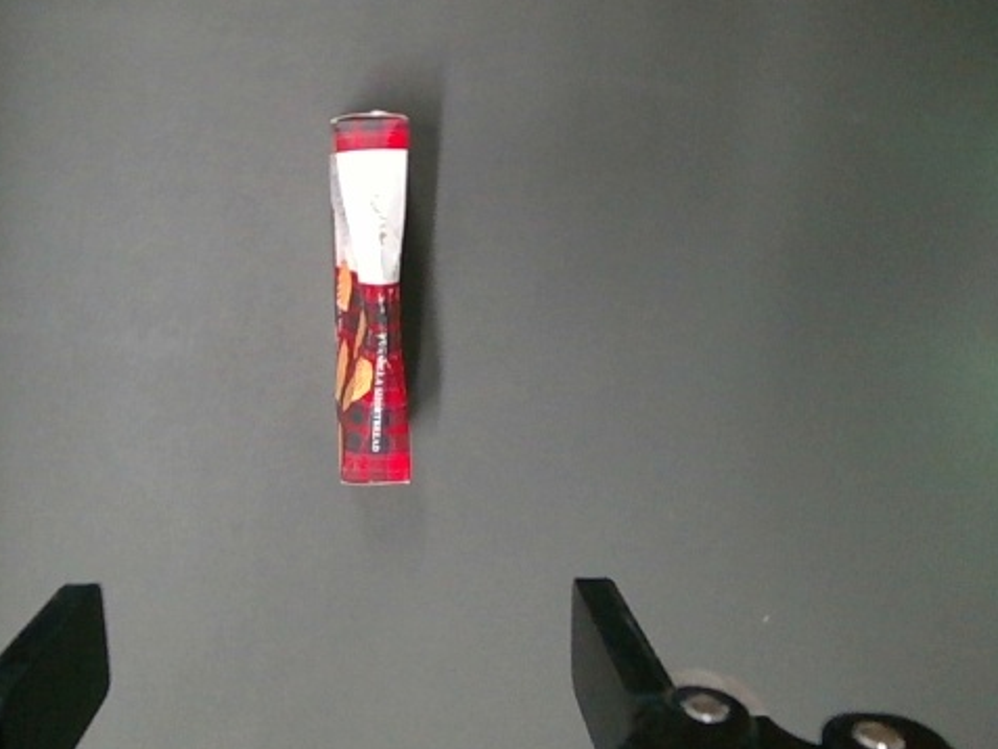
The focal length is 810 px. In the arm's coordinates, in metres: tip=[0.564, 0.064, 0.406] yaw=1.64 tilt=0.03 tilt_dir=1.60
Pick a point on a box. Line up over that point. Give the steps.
Box: at (371, 321)
Going straight down, the gripper lands at: (355, 331)
Error right in the picture ≈ 0.010 m
Error up in the picture ≈ 0.009 m
Picture right, in the arm's axes = (cos(yaw), sin(yaw)) = (cos(1.64), sin(1.64)) = (-0.069, 0.998)
Picture up, in the arm's axes = (-sin(yaw), cos(yaw)) = (-0.998, -0.069)
Move = error right × picture right + error up × picture up = 0.010 × (-0.069, 0.998) + 0.009 × (-0.998, -0.069) = (-0.010, 0.009) m
Goal = tip + move = (0.564, 0.064) + (-0.010, 0.009) = (0.554, 0.073) m
Distance to move = √((-0.010)² + 0.009²) = 0.013 m
Lined up before the move (within 0.02 m)? 0.013 < 0.02, so yes
